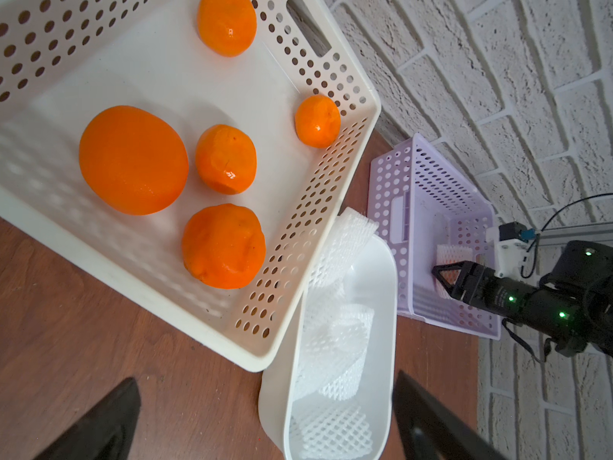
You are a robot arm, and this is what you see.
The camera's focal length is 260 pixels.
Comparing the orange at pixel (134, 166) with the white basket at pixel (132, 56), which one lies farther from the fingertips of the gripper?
the white basket
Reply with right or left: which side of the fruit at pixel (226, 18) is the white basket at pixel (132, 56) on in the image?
left
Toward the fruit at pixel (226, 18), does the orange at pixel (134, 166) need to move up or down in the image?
up
